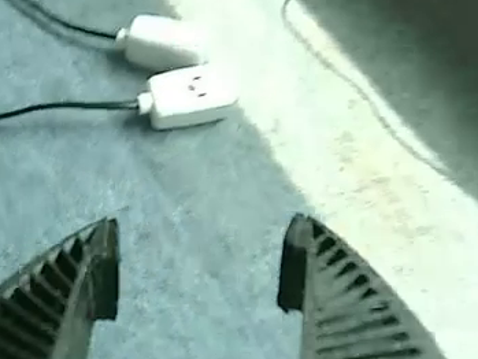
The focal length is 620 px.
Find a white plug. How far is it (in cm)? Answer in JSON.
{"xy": [155, 43], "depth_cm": 36.9}
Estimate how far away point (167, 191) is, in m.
0.348
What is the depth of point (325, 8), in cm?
40.8
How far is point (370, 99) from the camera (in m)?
0.379
